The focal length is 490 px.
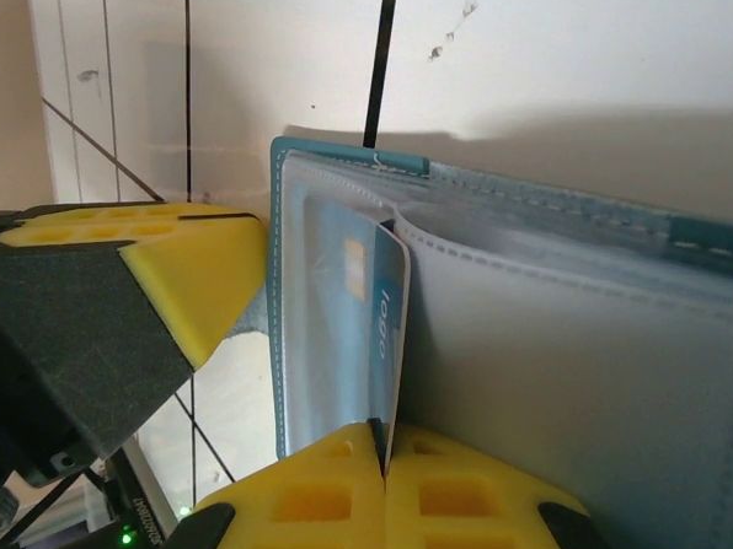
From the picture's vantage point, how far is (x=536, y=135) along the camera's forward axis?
7.4 centimetres

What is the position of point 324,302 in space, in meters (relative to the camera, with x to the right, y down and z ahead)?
(-0.010, 0.006, 0.112)

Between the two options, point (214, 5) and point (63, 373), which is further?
point (214, 5)

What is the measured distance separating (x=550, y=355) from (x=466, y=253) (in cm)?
1.8

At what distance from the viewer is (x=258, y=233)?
138 millimetres

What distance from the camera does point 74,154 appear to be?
1.105 feet

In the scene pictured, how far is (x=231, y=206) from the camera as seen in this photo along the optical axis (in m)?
0.16

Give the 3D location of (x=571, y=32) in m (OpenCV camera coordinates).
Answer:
(0.029, -0.034, 0.067)

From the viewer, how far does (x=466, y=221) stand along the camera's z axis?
0.248ft

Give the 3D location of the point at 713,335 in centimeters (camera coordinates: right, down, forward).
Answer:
(3.7, 0.7, 5.1)

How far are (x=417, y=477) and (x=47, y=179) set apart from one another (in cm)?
51.5

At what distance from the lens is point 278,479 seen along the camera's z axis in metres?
0.07

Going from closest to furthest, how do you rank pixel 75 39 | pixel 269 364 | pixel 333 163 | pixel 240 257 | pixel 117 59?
pixel 333 163
pixel 240 257
pixel 269 364
pixel 117 59
pixel 75 39

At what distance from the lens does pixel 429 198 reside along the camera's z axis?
0.276ft

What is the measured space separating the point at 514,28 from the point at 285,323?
0.294 ft

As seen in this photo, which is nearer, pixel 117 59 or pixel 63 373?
pixel 63 373

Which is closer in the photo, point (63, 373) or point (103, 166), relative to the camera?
point (63, 373)

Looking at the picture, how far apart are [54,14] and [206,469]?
0.966ft

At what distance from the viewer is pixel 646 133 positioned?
0.205ft

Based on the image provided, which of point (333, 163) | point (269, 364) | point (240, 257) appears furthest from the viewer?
point (269, 364)

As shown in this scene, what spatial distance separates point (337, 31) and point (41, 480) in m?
0.13

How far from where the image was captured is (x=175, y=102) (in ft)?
0.60
